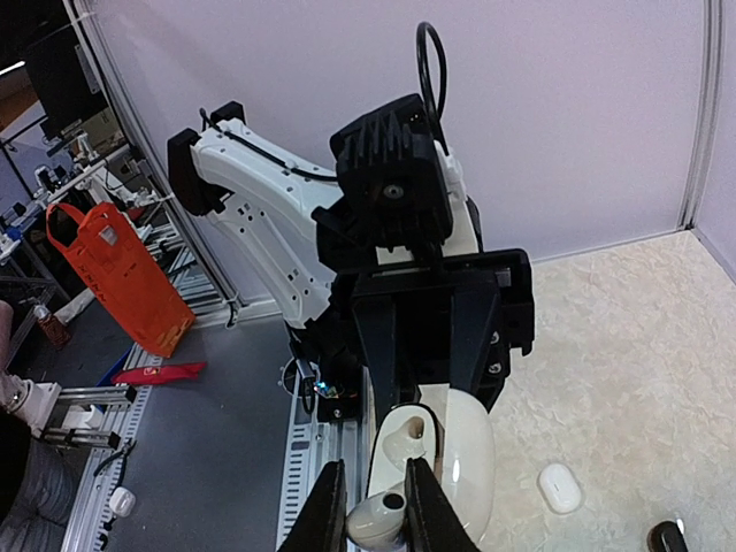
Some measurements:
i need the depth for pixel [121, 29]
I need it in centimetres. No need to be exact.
Pixel [121, 29] sits 45cm from the camera.
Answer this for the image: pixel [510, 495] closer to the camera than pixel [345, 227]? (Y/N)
N
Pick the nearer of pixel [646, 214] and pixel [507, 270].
Of pixel [507, 270] and pixel [646, 214], the one nearer the lens is pixel [507, 270].
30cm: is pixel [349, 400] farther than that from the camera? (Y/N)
Y
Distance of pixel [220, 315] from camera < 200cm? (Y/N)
Y
